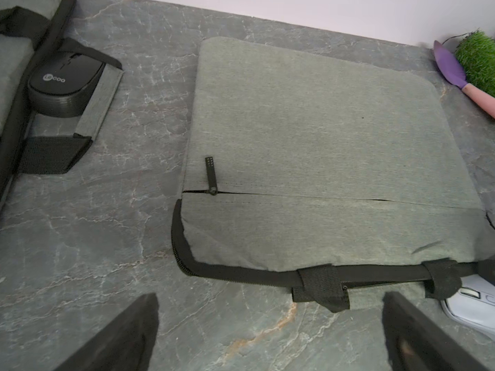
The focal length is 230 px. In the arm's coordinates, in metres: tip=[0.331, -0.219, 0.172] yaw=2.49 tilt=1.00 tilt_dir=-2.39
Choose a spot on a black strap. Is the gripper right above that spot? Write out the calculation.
Black strap: pixel (50, 154)
Where the gripper would land: (225, 311)
Offset right in the image ≈ -0.194 m
Offset up in the image ≈ 0.134 m
Image right, in the arm's axes = (cos(yaw), sin(yaw)) = (cos(2.49), sin(2.49)) = (-0.795, 0.606)
Image up, in the arm's axes = (-sin(yaw), cos(yaw)) = (-0.606, -0.795)
Move = offset right × image right + offset up × image up = -0.194 × (-0.795, 0.606) + 0.134 × (-0.606, -0.795) = (0.073, -0.224) m
Target = tip + move = (0.331, -0.219) + (0.073, -0.224) = (0.404, -0.443) m
Length of the move = √(0.073² + (-0.224)²) = 0.236 m
Lined up (within 0.02 m)? 0.236 ≥ 0.02, so no
